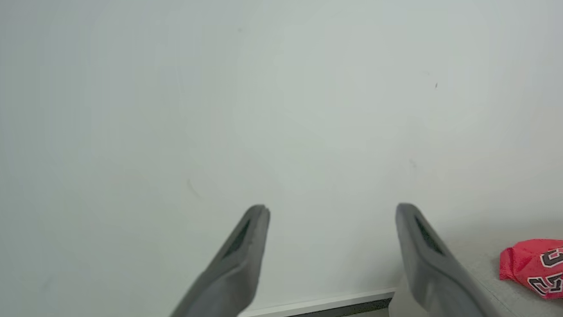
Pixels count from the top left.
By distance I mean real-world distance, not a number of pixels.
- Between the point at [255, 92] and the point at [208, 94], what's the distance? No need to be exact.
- 65 millimeters
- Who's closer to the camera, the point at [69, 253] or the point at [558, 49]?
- the point at [69, 253]
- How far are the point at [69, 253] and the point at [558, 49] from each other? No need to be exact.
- 989 millimeters
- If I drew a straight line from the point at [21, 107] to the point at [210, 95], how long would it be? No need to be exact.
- 219 millimeters
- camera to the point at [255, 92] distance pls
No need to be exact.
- 479 millimeters
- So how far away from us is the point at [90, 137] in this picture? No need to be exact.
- 444 millimeters
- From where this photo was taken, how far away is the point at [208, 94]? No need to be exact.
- 463 millimeters
